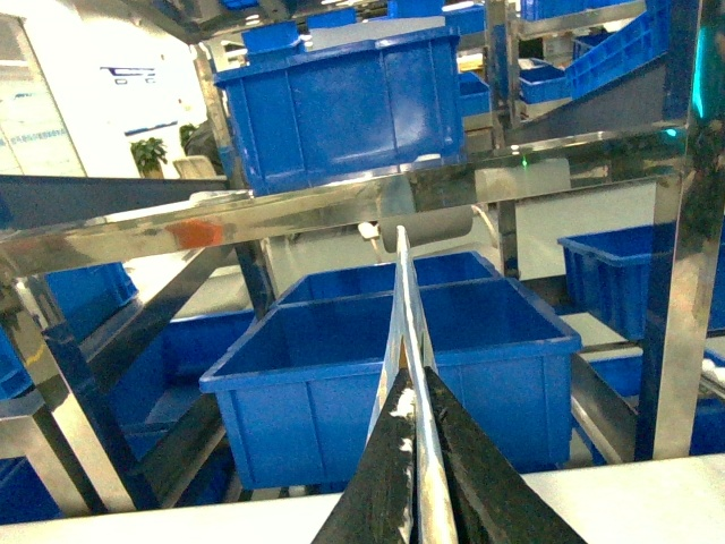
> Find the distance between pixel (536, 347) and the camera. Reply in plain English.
The image puts pixel (536, 347) at a depth of 529 mm.
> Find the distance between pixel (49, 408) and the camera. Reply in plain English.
The image puts pixel (49, 408) at a depth of 512 mm.
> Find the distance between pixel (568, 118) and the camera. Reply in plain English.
The image puts pixel (568, 118) at a depth of 643 mm.
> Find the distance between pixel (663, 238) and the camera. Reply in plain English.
The image puts pixel (663, 238) at a depth of 407 mm.
